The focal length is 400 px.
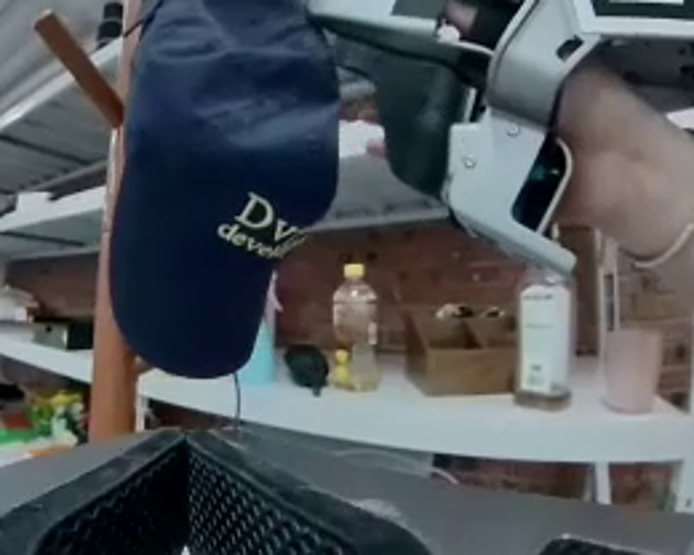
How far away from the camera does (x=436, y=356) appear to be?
669 mm

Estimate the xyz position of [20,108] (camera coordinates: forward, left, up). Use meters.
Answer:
(0.992, 1.078, 0.594)

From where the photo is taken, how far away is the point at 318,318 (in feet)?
4.40

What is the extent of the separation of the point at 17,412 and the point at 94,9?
1.89 m

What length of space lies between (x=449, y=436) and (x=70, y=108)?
1.39 meters

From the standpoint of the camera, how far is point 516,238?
16.9cm

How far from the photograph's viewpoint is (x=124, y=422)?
0.23 meters

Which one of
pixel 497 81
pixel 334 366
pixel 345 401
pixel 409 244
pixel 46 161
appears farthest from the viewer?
pixel 46 161

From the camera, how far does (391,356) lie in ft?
3.50

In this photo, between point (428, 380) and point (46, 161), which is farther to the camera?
point (46, 161)

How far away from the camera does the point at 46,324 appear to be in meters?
0.88

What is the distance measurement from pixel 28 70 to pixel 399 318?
9.665 ft

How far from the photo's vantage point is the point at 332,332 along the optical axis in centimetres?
132.7

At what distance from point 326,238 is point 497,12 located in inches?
45.91

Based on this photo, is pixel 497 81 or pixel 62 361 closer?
pixel 497 81

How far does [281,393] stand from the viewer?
66.6cm

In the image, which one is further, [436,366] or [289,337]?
[289,337]

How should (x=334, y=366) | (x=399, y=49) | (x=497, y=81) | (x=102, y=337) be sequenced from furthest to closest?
(x=334, y=366) → (x=102, y=337) → (x=399, y=49) → (x=497, y=81)

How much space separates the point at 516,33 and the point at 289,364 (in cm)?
65.1

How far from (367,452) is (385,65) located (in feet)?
2.58

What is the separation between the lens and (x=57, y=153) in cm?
142.8

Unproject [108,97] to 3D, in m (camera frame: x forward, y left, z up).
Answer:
(0.215, 0.149, 0.120)

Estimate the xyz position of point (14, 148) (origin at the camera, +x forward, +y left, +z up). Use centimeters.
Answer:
(126.9, 138.5, 56.1)
